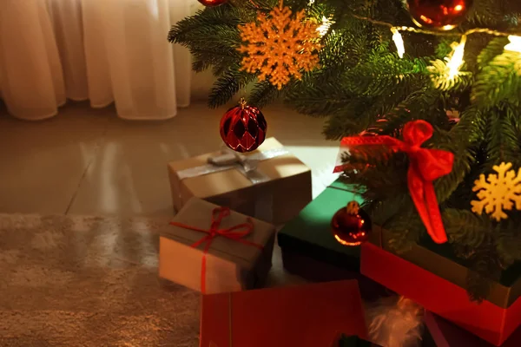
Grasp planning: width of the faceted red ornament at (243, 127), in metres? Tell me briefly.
Maybe 0.07 m.
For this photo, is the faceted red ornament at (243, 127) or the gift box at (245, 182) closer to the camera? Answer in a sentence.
The faceted red ornament is closest.
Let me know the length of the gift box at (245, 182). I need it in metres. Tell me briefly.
0.26 m or so.
